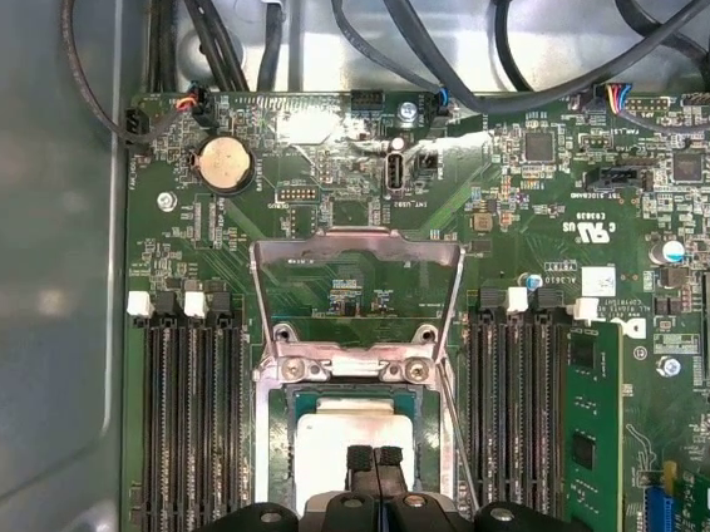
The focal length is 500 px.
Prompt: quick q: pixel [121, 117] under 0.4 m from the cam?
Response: yes

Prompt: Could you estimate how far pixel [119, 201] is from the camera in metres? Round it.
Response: Roughly 0.19 m from the viewpoint.

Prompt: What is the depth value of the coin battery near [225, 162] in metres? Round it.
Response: I'd estimate 0.19 m.

